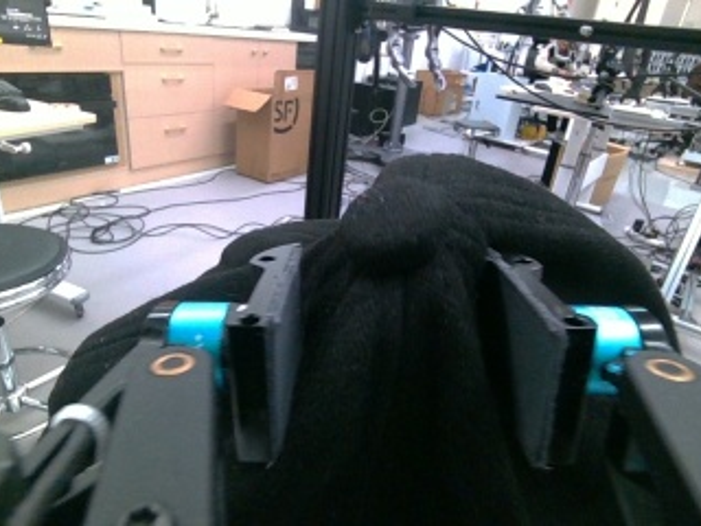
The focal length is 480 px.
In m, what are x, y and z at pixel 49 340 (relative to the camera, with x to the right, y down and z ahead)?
(-0.895, 0.231, 1.391)

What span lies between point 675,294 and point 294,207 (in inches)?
72.73

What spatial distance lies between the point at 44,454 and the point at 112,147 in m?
2.740

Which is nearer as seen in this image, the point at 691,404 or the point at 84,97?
the point at 691,404

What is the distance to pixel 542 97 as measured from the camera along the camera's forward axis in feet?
6.421

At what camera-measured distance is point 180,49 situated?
2.548 metres

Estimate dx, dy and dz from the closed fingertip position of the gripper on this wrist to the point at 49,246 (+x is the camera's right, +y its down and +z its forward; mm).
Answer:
(-613, -40, 827)

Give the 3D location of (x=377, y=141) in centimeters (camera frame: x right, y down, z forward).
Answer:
(21.0, -94.0, 368.2)

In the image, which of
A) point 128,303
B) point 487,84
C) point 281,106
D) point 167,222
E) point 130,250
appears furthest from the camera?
point 487,84

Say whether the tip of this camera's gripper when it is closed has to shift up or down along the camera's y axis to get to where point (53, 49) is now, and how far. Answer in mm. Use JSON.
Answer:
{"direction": "up", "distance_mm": 953}

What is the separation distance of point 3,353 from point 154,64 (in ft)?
6.354

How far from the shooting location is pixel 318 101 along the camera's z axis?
4.126 feet

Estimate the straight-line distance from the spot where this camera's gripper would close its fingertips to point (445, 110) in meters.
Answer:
4.895

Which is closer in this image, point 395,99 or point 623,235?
point 623,235

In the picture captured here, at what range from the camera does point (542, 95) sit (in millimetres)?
2082

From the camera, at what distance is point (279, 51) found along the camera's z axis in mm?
3089

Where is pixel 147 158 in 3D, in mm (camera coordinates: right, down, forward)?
(-1122, -576, 2608)

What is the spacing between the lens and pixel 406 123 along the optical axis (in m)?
3.969

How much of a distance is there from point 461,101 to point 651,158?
1.884 meters

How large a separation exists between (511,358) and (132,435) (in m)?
0.067

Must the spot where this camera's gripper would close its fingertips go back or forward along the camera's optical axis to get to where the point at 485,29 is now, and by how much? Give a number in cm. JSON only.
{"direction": "forward", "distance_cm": 88.8}

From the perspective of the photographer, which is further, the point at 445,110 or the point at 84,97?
the point at 445,110

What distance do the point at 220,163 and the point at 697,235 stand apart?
2.519 metres

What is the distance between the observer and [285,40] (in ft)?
10.202

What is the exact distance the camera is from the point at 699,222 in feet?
5.910

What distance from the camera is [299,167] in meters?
3.017

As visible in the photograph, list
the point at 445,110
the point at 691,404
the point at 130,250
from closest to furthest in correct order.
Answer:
the point at 691,404 → the point at 130,250 → the point at 445,110
